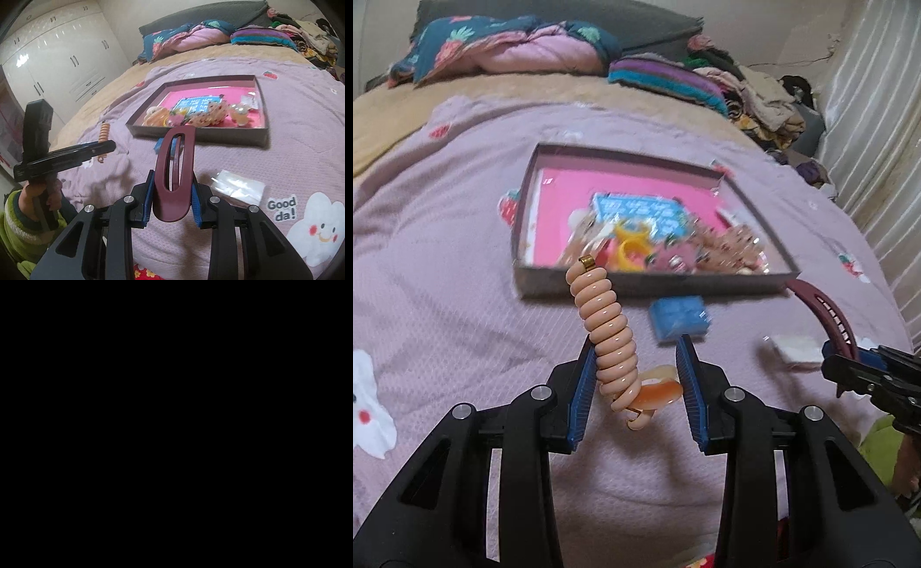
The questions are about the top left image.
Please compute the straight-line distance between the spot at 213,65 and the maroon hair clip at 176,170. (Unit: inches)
Measured point to point, the spot at 213,65 and the maroon hair clip at 176,170 are 22.1 inches apart.
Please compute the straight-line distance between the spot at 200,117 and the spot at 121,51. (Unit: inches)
Measured point to point, the spot at 200,117 and the spot at 121,51 are 120.1 inches apart.
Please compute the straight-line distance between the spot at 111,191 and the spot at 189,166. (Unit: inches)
Measured point to point, the spot at 111,191 and the spot at 189,166 are 7.7 inches apart.
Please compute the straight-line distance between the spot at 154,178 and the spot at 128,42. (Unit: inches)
Measured point to point, the spot at 154,178 and the spot at 128,42 are 120.5 inches apart.
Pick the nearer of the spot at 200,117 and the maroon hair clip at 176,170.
In this photo, of the spot at 200,117 and the maroon hair clip at 176,170, the one closer to the camera is the maroon hair clip at 176,170.
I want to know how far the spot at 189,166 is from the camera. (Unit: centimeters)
The depth of the spot at 189,166 is 10.5 centimeters.
